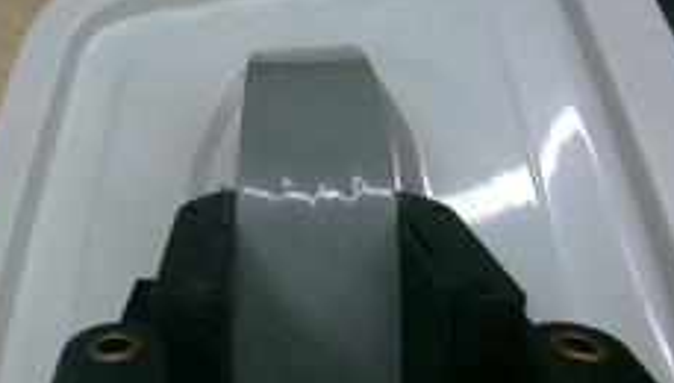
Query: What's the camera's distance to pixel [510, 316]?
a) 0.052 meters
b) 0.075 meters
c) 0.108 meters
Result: b
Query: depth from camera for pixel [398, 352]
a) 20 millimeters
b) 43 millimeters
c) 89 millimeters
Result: c
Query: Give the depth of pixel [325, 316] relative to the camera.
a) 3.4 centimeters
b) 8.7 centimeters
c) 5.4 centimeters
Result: b
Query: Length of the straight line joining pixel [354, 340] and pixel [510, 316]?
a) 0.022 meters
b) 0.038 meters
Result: a
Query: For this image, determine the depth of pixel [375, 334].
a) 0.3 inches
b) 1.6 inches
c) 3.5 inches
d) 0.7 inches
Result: c
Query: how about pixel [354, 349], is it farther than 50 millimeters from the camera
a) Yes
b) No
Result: a
